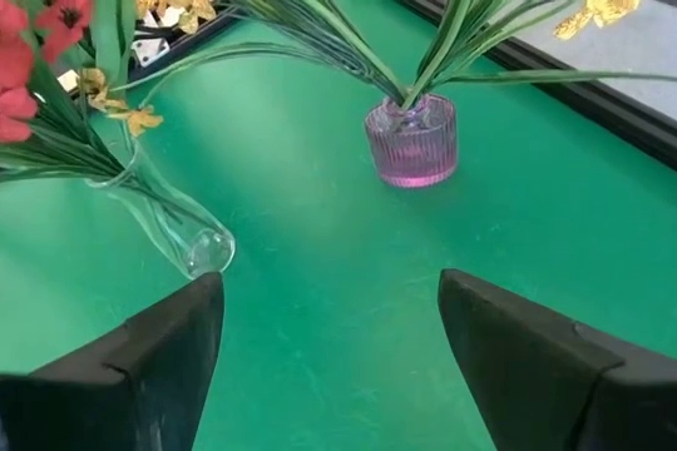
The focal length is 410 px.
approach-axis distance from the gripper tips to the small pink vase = 22.1 centimeters
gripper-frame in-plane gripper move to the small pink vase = 8.5 centimeters to the right, 0.6 centimeters up
